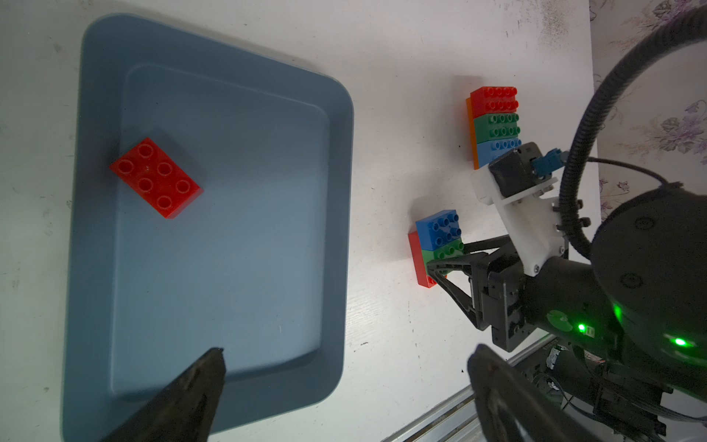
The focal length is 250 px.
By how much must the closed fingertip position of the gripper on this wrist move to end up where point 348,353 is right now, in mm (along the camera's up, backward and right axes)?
(-90, -178, -1)

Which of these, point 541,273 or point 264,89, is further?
point 264,89

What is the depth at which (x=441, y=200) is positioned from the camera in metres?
0.334

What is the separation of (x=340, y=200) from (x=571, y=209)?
0.599 ft

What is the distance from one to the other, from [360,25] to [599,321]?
1.085 feet

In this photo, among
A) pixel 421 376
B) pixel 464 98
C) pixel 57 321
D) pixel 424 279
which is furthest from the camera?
pixel 464 98

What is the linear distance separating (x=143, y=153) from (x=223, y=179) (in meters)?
0.056

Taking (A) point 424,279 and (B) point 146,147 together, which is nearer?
(B) point 146,147

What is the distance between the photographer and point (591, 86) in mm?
526

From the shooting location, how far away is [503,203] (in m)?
0.209

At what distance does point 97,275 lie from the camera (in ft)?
0.558

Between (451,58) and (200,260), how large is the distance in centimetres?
38.1

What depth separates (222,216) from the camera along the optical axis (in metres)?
0.219

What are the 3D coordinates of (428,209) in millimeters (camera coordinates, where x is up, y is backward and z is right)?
(10, -323, 103)

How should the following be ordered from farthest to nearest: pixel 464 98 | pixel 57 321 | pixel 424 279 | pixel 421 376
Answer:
pixel 464 98, pixel 421 376, pixel 424 279, pixel 57 321

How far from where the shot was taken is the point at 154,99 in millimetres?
197

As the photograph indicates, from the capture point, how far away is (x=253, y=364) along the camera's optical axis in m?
0.231

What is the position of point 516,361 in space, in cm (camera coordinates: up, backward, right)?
(-22.3, -41.1, 27.7)

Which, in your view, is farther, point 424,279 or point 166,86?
point 424,279

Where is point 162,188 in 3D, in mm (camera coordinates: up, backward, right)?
(20, -182, -137)

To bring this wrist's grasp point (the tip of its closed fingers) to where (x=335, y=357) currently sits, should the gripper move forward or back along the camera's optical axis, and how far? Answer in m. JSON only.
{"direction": "forward", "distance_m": 0.141}

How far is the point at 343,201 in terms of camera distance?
238 mm

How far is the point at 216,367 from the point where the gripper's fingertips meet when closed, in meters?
0.048

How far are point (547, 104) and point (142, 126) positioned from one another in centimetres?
59.2

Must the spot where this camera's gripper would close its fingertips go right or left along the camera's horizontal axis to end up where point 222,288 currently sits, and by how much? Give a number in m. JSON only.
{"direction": "left", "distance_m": 0.113}

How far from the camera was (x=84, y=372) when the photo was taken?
0.529 ft

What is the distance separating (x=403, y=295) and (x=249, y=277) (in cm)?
18.0
